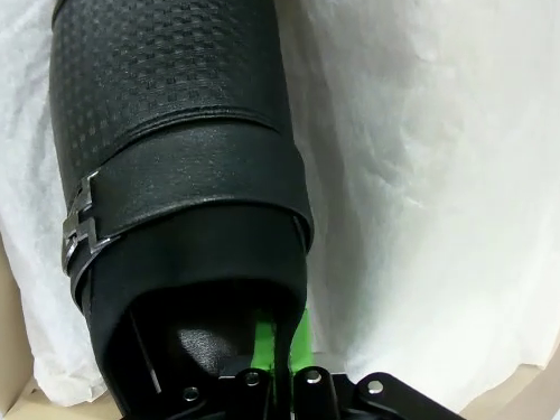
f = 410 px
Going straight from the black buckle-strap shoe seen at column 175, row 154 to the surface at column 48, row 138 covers nine centimetres.
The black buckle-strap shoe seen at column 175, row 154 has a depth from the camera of ten centimetres.
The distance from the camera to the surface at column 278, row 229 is eleven centimetres.
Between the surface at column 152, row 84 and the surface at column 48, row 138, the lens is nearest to the surface at column 152, row 84.
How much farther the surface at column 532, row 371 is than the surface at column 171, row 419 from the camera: twenty centimetres.
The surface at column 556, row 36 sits seventeen centimetres from the camera.
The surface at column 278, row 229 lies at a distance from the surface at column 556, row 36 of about nineteen centimetres.
